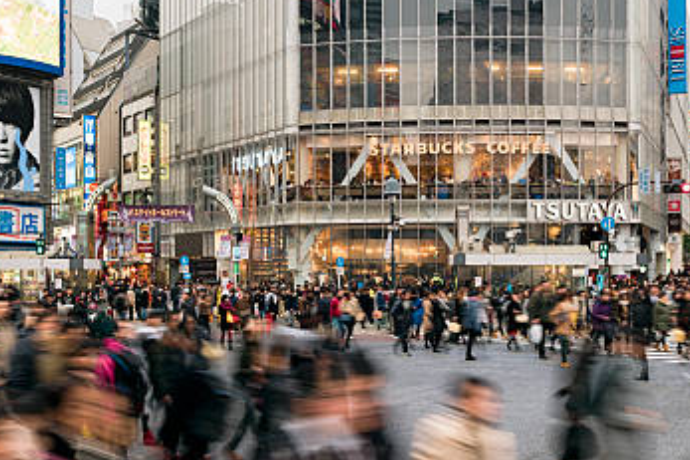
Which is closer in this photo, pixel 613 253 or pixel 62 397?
pixel 62 397

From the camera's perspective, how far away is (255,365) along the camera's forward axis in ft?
37.4

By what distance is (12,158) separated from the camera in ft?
226

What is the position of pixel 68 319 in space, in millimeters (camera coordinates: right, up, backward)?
(-3101, -1005, -11078)

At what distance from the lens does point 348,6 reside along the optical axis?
193ft

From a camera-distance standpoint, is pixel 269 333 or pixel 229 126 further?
pixel 229 126

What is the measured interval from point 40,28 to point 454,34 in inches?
1208

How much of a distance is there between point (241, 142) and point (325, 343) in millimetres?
57475

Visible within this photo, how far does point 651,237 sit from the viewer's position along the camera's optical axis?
67190mm

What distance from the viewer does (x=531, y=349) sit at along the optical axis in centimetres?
2988

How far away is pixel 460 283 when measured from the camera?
5456 centimetres

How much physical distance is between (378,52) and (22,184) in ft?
89.9

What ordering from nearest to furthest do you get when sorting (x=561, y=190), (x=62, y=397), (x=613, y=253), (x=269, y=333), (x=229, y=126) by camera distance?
1. (x=62, y=397)
2. (x=269, y=333)
3. (x=613, y=253)
4. (x=561, y=190)
5. (x=229, y=126)

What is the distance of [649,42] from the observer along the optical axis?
63590mm

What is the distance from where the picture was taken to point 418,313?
3085cm

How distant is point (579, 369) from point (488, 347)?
2109cm

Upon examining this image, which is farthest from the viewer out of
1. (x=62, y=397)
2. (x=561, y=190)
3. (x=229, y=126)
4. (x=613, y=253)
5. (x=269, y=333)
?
(x=229, y=126)

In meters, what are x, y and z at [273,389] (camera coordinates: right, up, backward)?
(-0.66, -1.47, -9.09)

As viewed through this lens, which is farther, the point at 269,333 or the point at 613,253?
the point at 613,253

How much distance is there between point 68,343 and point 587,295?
2978 centimetres

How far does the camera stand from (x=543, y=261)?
52.8 metres

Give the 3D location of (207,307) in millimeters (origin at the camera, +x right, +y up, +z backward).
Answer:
(-4185, -2370, -30154)

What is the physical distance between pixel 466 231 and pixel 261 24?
19.5 meters
